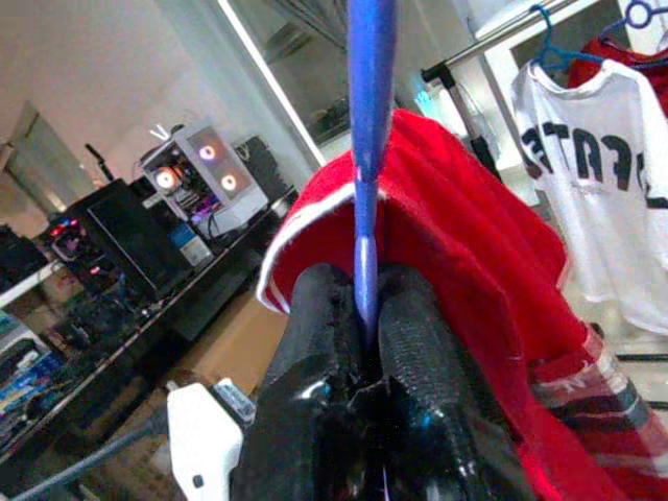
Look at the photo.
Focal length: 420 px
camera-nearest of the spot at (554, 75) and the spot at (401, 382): The spot at (401, 382).
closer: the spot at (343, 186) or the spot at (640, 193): The spot at (343, 186).
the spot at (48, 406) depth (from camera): 46.8 inches.
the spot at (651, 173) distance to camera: 21.9 inches.
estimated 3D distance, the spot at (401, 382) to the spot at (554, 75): 31.6 inches.
